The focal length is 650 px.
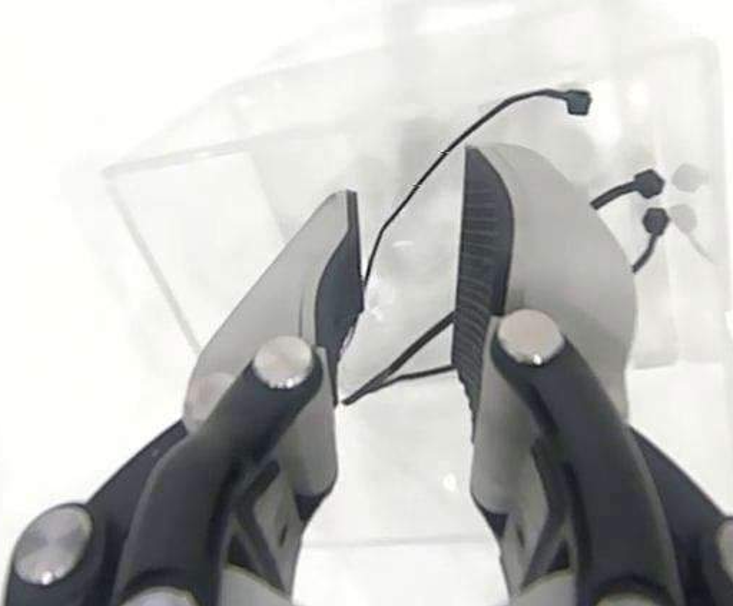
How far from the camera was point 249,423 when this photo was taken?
85mm

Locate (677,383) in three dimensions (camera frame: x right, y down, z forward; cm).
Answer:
(7.9, 1.9, 16.3)

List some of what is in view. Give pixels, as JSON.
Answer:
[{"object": "clear box", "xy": [204, 151]}]

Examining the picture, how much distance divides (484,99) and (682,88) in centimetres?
4.0

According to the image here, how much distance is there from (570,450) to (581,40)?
83 millimetres

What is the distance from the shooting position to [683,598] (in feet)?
0.240

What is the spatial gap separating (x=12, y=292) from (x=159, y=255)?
5.2 cm

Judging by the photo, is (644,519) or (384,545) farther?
(384,545)

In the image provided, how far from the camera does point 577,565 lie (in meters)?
0.069

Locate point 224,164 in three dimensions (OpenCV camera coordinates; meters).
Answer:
(-0.034, -0.035, 0.152)

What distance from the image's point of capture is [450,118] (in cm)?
13.4

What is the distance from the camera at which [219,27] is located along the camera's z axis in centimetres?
13.2

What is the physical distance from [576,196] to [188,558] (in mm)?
75

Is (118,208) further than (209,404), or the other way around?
(118,208)

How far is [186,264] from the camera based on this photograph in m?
0.173

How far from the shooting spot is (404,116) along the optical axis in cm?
13.6

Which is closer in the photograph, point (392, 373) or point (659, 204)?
point (659, 204)

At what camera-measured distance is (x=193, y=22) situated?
13.3cm
